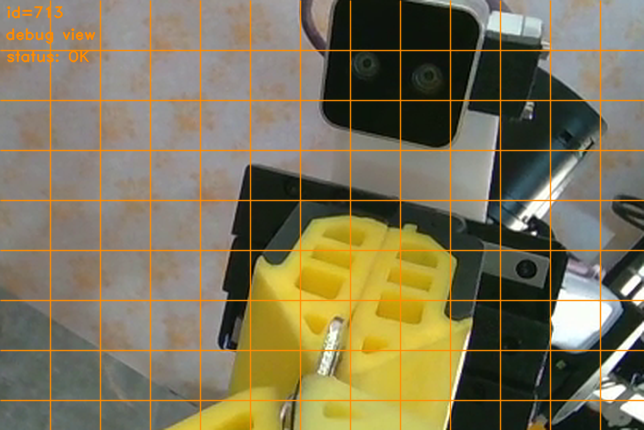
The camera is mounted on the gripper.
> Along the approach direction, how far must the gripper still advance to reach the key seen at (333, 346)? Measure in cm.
Roughly 2.5 cm
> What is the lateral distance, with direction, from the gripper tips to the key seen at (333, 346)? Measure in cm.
Right by 0.7 cm
